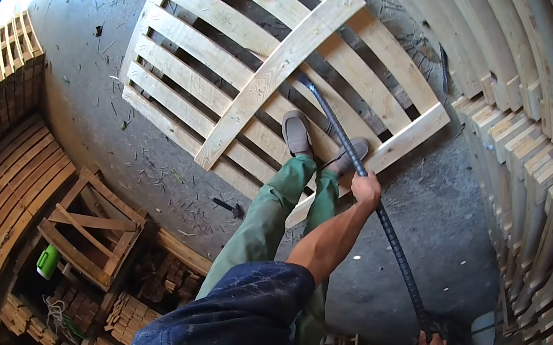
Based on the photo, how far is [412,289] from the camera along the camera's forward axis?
0.43 m

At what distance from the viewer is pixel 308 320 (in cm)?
41.5

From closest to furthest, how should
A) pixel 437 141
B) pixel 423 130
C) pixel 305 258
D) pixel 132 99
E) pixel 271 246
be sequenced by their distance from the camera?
pixel 305 258, pixel 271 246, pixel 423 130, pixel 437 141, pixel 132 99

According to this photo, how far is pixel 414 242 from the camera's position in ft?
4.12

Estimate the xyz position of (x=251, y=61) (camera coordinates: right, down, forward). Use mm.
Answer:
(-106, -462, 828)

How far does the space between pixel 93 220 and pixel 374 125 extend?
7.014ft

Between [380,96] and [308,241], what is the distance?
62.5cm

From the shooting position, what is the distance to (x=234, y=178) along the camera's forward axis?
1.11m

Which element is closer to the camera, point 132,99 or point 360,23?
point 360,23

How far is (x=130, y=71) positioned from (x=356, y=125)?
107.2cm

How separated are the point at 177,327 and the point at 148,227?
200.2 cm

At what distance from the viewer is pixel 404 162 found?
917mm

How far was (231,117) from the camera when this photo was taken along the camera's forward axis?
86.6cm

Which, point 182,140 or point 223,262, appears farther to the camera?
point 182,140

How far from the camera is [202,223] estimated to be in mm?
1617

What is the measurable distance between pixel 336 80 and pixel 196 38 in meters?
0.57

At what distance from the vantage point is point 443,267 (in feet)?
4.66

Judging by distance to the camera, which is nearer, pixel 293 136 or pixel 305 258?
pixel 305 258

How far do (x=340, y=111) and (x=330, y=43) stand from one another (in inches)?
10.35

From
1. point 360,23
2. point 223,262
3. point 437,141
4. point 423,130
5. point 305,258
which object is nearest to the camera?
point 305,258

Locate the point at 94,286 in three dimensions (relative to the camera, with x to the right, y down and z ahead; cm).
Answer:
(-151.7, 90.2, 115.9)

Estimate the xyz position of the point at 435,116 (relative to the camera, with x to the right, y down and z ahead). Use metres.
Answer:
(0.607, -0.225, 0.670)

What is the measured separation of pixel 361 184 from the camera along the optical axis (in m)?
0.55
